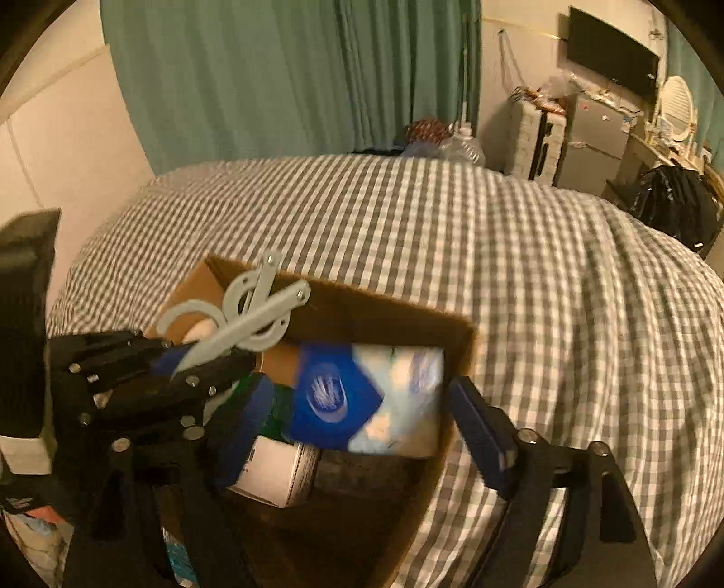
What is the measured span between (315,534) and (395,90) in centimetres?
223.7

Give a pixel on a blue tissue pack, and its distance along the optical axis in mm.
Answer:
[367, 398], 140 mm

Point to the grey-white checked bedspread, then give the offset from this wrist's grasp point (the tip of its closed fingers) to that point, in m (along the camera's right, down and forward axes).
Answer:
(543, 281), offset (0.184, -0.060, 0.110)

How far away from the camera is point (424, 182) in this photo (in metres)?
0.36

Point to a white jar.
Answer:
(201, 330)

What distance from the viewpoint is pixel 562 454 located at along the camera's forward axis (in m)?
0.06

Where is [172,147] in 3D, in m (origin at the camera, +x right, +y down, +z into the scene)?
(-0.601, -0.497, 0.630)

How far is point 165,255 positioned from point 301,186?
0.26 m

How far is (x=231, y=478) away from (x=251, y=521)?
17.5cm

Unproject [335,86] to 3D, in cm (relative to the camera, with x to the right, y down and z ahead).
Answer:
(-16.8, -141.7, 140.3)

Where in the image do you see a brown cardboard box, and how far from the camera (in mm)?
(385, 312), 165 mm

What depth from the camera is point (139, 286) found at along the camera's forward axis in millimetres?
345

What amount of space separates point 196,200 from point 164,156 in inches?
17.02

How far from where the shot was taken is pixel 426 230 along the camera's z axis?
31.1 cm

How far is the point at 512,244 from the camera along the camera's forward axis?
0.903 feet

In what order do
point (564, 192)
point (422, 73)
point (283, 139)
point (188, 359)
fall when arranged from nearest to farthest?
1. point (188, 359)
2. point (564, 192)
3. point (283, 139)
4. point (422, 73)

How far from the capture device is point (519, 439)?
6.9 cm

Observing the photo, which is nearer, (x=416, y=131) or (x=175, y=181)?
(x=175, y=181)

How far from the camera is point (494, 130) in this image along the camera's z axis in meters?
1.47

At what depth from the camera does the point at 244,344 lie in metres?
0.15

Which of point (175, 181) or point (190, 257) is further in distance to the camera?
point (175, 181)
